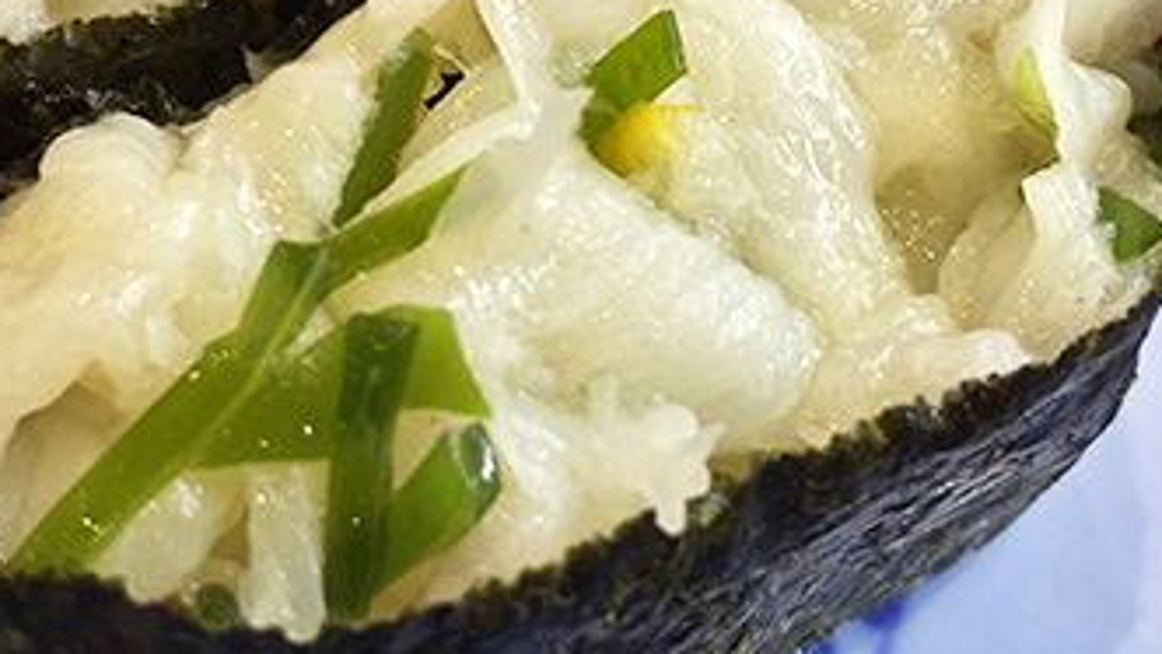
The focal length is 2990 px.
Give me the depth of the sushi piece at (488, 368). Measure in centimetres. Format: JSON Answer: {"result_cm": 10.9}
Camera distance of the white fish topping at (540, 243)? Measure in centimetres. Format: JSON Answer: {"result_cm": 11.0}
Looking at this photo, what's the depth of the chopped green onion at (222, 382)? Measure in centimetres. Format: JSON Answer: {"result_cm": 10.6}
How far is the white fish topping at (540, 243) away from the chopped green onion at (222, 382)? Measure in centimetres. Format: JSON Answer: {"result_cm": 1.3}
